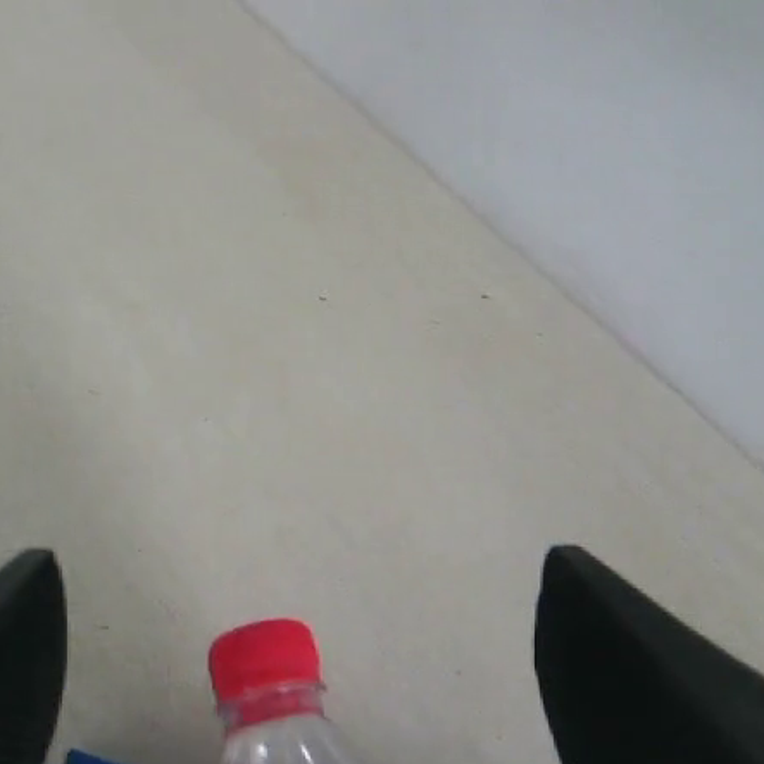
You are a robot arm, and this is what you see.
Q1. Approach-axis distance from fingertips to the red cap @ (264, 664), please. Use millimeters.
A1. 98 millimeters

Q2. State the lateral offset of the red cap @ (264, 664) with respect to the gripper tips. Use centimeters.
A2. left by 1.2 centimeters

